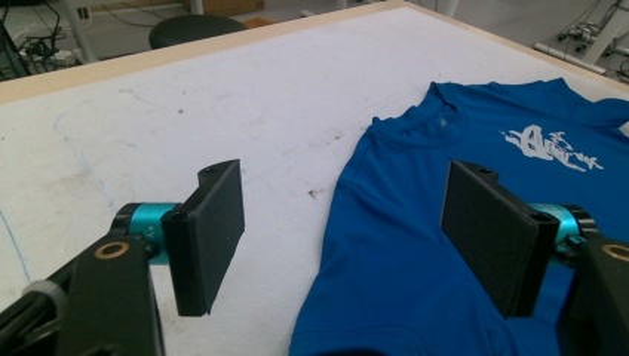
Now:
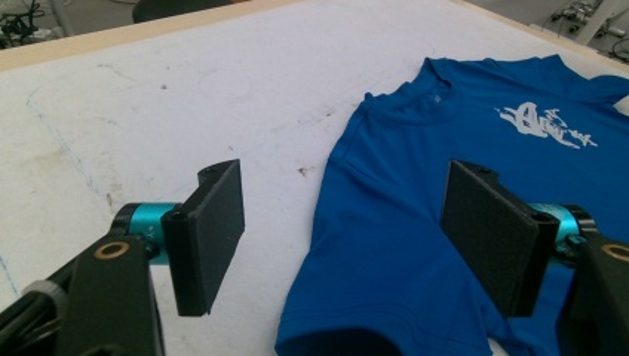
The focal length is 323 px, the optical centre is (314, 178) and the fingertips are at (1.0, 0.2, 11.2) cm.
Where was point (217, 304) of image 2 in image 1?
[229, 324]
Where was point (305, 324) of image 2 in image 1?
[315, 344]
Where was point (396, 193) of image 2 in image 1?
[403, 216]
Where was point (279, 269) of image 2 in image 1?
[290, 289]
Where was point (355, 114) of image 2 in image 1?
[363, 138]
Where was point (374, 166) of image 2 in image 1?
[382, 189]
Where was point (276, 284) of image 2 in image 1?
[287, 304]
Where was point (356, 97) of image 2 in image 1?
[364, 121]
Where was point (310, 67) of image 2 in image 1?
[320, 91]
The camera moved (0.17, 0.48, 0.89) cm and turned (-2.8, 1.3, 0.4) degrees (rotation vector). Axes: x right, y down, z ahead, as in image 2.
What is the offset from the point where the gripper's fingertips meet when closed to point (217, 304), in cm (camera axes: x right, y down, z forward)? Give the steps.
Same point in image 1: (229, 324)
Lens distortion: small
With the camera's turn undone = (229, 324) rotated by (2.8, -1.3, -0.4) degrees = (224, 307)
Disparity in x = 224 - 217 = 7 px, too small to triangulate
Depth ~ 17.0 cm
Right of the camera = (x - centre x) * depth / focal length = (217 - 314) * 17.0 / 323 = -5.1 cm
Down from the camera = (y - centre y) * depth / focal length = (304 - 178) * 17.0 / 323 = 6.6 cm
Offset = (right, down, depth) - fingertips = (-5.1, 6.6, 17.0) - (1.0, 0.2, 11.2) = (-6.1, 6.4, 5.8) cm
Between the fingers? no
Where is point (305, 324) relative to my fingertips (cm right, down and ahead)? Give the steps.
Same point in image 1: (315, 344)
Lens distortion: small
With the camera's turn undone = (315, 344) rotated by (2.8, -1.3, -0.4) degrees = (309, 325)
Disparity in x = 309 - 305 = 4 px, too small to triangulate
Depth ~ 16.6 cm
Right of the camera = (x - centre x) * depth / focal length = (305 - 314) * 16.6 / 323 = -0.5 cm
Down from the camera = (y - centre y) * depth / focal length = (324 - 178) * 16.6 / 323 = 7.5 cm
Offset = (right, down, depth) - fingertips = (-0.5, 7.5, 16.6) - (1.0, 0.2, 11.2) = (-1.5, 7.3, 5.4) cm
Between the fingers? no
